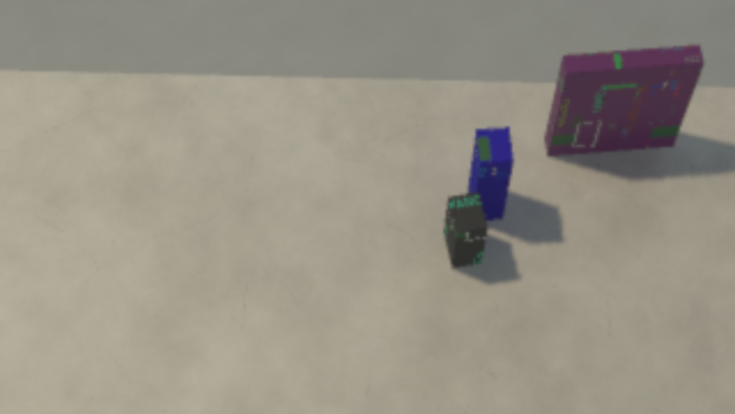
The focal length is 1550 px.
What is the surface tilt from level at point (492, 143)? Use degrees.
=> 1
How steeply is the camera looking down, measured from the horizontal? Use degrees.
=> 64
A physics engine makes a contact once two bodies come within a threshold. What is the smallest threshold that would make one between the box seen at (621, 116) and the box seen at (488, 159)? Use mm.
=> 48
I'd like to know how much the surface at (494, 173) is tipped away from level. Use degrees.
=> 89
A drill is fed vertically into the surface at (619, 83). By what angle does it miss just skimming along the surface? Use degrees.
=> 0
